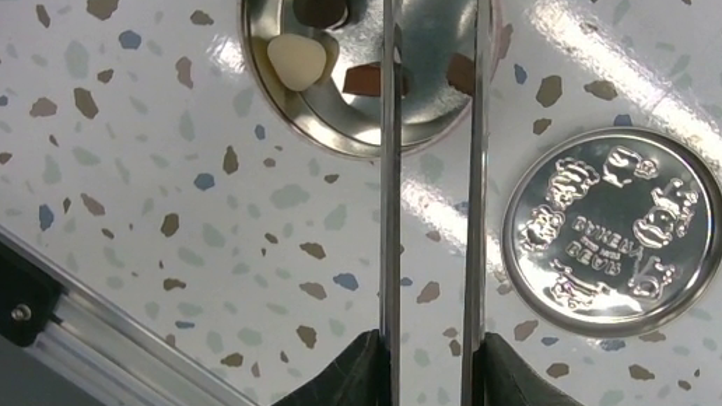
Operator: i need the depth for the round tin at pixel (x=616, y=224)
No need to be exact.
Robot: roughly 14 inches
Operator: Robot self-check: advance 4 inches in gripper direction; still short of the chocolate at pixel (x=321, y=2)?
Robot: yes
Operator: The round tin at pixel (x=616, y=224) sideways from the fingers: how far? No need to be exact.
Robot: 5 inches right
